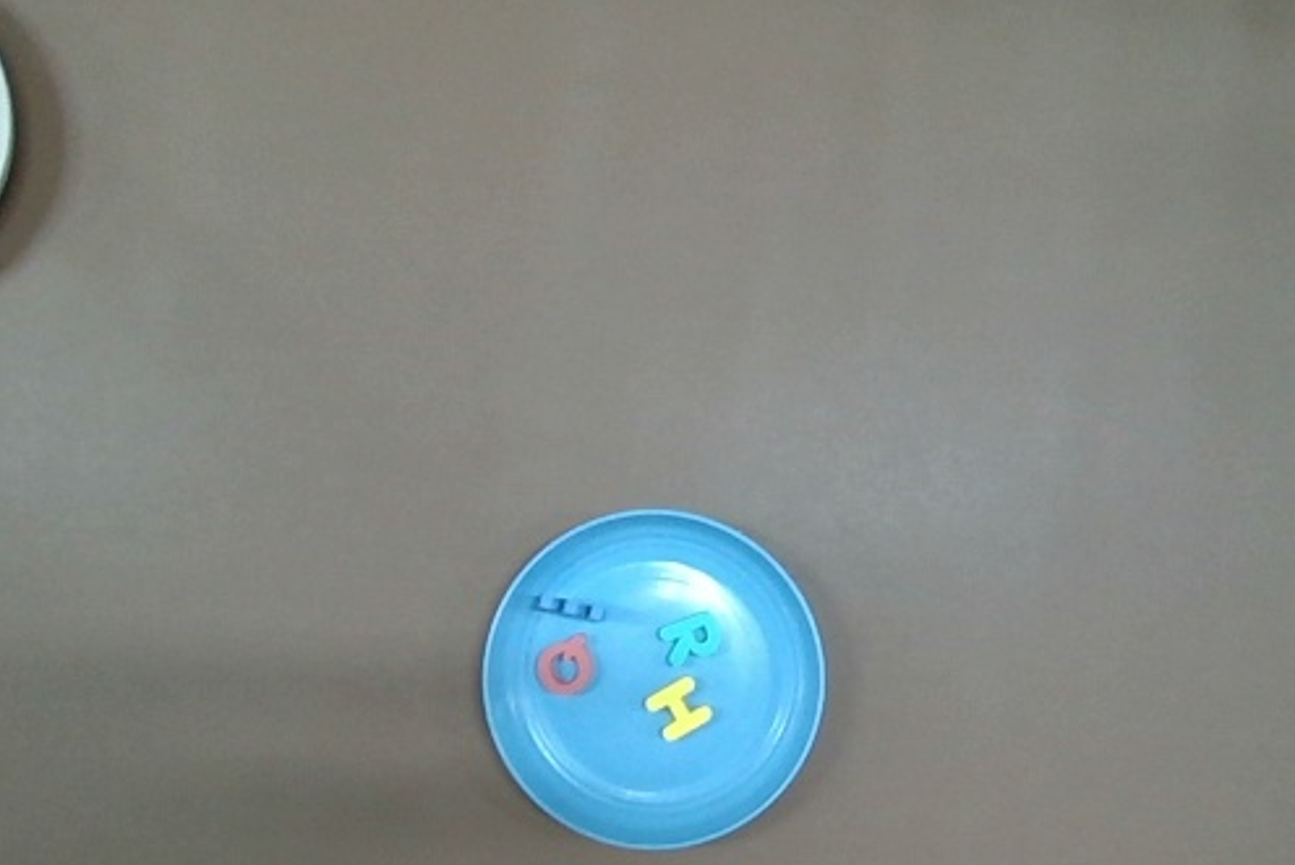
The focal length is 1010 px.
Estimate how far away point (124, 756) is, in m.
0.607
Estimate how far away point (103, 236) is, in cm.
59.9
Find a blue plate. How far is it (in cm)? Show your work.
Location: (654, 662)
Edges: (484, 679), (823, 679)
Apparent size = 823 - 484 = 339 px
Actual size ≈ 19.7 cm
Depth = focal length × actual size / apparent size = 1010 × 19.7 / 339 = 58.7 cm
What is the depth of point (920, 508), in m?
0.608
